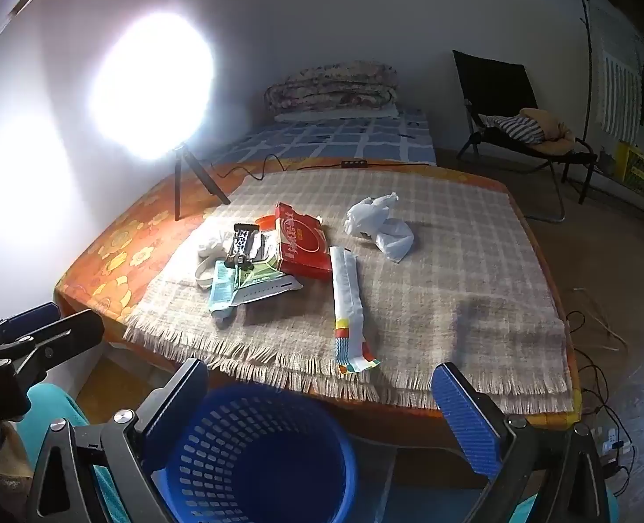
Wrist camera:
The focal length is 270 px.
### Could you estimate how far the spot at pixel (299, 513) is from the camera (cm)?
33.1 cm.

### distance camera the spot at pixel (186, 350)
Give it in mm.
313 mm.

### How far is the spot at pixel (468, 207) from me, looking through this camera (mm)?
495 mm.

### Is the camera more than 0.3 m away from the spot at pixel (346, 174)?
Yes.

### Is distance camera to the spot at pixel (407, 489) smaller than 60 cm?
Yes.

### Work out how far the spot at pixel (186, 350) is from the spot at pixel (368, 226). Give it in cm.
31.9 cm.

